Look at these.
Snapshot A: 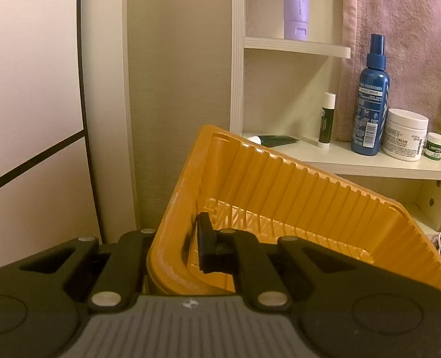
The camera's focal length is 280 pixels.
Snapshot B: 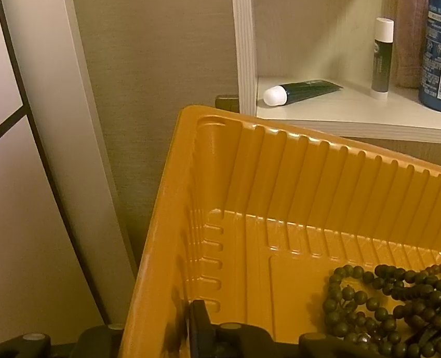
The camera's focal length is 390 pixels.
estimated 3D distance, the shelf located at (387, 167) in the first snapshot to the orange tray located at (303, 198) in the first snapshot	12.3 cm
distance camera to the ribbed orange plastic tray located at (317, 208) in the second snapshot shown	26.5 cm
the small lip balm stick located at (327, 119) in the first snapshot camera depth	33.5 cm
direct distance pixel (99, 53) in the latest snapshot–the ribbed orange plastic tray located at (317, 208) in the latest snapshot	25.2 cm
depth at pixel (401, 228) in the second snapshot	27.1 cm
